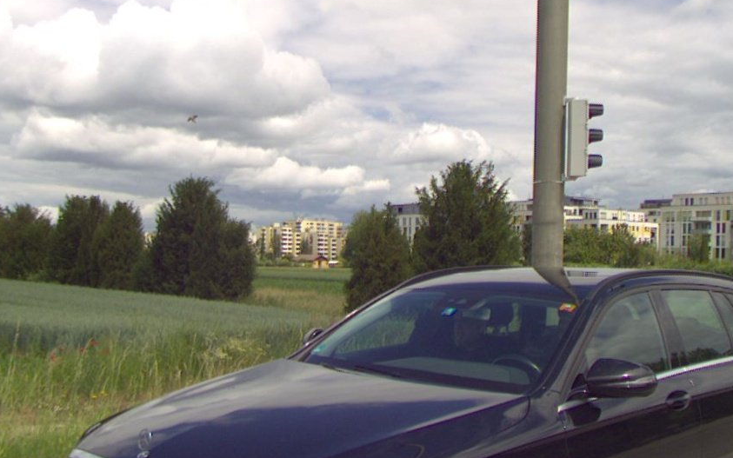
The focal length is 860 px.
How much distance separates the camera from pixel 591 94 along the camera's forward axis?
10185 millimetres

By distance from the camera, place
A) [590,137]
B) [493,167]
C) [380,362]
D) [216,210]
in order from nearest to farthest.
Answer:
1. [380,362]
2. [590,137]
3. [493,167]
4. [216,210]

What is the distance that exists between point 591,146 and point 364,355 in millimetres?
6705

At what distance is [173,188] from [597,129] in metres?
30.8

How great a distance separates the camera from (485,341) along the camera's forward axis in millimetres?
5001

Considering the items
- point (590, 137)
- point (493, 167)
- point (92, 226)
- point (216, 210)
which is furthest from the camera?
point (92, 226)

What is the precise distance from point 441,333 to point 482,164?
22.1 meters

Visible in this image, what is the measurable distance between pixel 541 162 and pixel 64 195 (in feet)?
140

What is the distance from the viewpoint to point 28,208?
55.1 meters

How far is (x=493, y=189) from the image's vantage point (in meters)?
26.6

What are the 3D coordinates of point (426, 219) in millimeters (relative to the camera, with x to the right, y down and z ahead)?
(1870, -284, 27755)

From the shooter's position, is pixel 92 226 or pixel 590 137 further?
pixel 92 226

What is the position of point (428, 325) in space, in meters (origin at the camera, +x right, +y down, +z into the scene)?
(0.35, 0.54, 5.03)

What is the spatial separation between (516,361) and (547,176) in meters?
5.74

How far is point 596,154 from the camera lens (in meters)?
10.2

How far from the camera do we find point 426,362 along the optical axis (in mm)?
5218

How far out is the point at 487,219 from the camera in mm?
26285

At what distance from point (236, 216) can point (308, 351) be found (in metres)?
33.9

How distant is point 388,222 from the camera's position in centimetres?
3002

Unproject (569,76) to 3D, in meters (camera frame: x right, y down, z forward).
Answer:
(2.33, -1.70, 10.39)

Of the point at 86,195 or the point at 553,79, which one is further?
the point at 86,195

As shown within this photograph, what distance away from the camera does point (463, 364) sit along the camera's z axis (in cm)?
496

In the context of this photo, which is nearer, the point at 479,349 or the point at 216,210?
the point at 479,349
